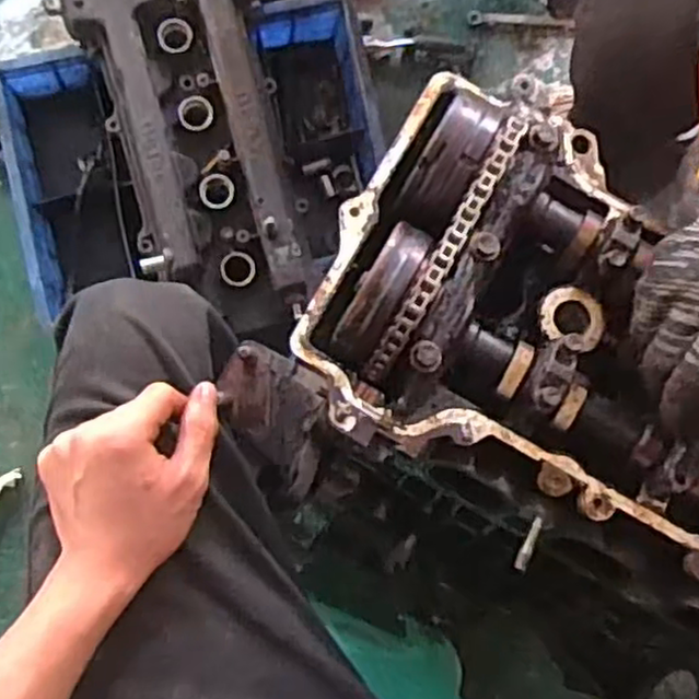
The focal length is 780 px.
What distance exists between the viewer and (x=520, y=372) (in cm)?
44.1

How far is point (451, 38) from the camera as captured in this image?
1033mm

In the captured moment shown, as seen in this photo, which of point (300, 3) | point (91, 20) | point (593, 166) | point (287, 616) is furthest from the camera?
point (300, 3)

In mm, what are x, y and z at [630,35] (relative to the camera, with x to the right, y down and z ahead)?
(212, -238, 637)

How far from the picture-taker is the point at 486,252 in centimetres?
44.5

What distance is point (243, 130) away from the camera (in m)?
0.828

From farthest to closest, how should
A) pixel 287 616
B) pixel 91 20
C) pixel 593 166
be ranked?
pixel 91 20 > pixel 593 166 > pixel 287 616

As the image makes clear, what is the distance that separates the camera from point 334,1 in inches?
37.96

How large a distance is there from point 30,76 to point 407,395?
0.695 m

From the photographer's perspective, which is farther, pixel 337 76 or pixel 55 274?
pixel 337 76

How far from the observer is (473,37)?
3.407ft

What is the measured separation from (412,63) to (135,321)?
0.701 meters

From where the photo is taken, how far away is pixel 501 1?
1060 millimetres

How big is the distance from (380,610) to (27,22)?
2.821 feet

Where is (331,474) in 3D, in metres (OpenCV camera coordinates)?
(-0.015, 0.092, 0.562)

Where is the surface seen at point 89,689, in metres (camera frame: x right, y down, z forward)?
(-0.135, 0.175, 0.377)

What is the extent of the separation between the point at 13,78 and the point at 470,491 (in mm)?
728

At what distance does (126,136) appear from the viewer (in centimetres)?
85.8

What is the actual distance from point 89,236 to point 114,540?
604 mm

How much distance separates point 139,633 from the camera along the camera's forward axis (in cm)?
39.3

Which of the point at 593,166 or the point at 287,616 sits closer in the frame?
the point at 287,616

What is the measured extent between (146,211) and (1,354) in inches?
11.41
